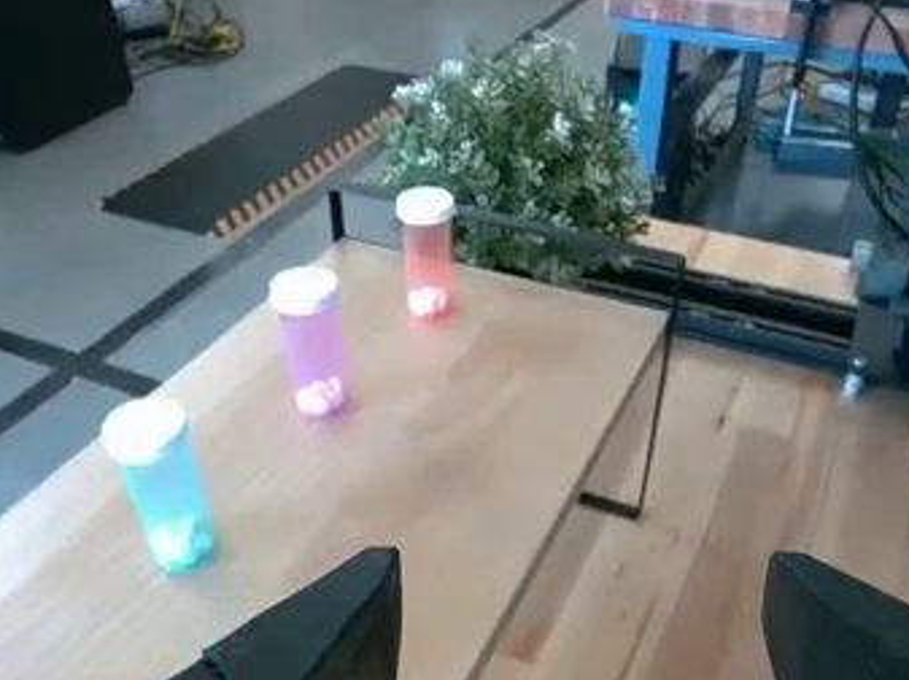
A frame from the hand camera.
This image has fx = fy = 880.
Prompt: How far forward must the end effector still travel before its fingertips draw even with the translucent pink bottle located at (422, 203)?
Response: 13 inches from the fingertips.

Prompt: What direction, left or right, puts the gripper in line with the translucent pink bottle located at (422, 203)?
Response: My answer: left.

